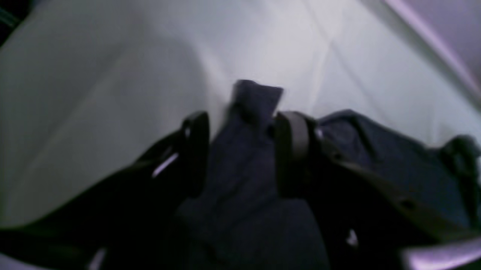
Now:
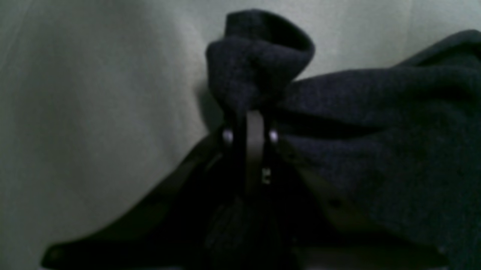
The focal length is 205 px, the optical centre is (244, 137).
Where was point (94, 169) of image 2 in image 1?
[159, 136]
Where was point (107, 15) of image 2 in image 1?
[179, 61]
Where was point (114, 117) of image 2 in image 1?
[175, 113]
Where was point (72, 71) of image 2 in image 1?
[156, 84]
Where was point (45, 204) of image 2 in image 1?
[128, 148]
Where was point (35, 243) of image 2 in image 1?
[118, 168]
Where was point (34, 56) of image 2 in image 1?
[135, 70]
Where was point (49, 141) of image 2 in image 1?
[137, 116]
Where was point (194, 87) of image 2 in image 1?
[217, 109]
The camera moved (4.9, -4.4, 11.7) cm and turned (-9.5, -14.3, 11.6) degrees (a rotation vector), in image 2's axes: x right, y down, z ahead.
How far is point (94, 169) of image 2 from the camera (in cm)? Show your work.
Same point in image 1: (159, 136)
Lens distortion: small
With the camera's turn undone = (159, 136) rotated by (9.5, 14.3, -11.6) degrees = (212, 114)
Disparity in x = 212 − 94 = 118 px
Pixels from centre = 212 − 244 = -32 px
Depth = (focal length × move right − pixels from centre × move ahead) / disparity = (205 × 4.9 − (-32) × 11.7) / 118 = (1004.5 − (-374.4)) / 118 = 1378.9 / 118 = 11.7 cm
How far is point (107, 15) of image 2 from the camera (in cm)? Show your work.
Same point in image 1: (179, 61)
Lens distortion: small
With the camera's turn undone = (179, 61) rotated by (9.5, 14.3, -11.6) degrees = (212, 35)
Disparity in x = 212 − 107 = 105 px
Pixels from centre = 212 − 244 = -32 px
Depth = (focal length × move right − pixels from centre × move ahead) / disparity = (205 × 4.9 − (-32) × 11.7) / 105 = (1004.5 − (-374.4)) / 105 = 1378.9 / 105 = 13.1 cm
